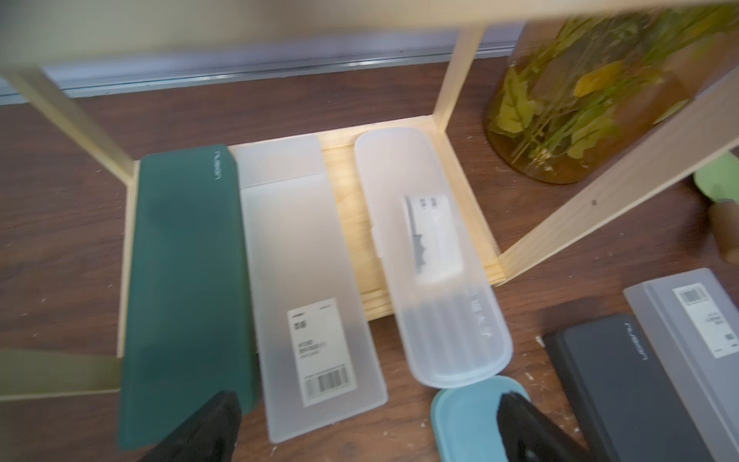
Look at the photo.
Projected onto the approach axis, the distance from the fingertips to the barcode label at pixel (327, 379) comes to 2in.
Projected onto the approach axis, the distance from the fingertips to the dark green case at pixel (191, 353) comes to 2in.
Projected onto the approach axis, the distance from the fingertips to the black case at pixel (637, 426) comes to 2in.
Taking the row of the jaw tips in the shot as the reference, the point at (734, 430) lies below it.
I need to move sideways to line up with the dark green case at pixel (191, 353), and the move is 4in left.
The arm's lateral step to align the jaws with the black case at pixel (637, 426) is 8in right.
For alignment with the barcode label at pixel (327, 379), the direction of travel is left.
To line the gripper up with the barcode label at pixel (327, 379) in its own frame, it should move 1in left and 2in down.
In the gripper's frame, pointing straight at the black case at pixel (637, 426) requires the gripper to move down.
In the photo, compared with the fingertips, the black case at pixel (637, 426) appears lower.
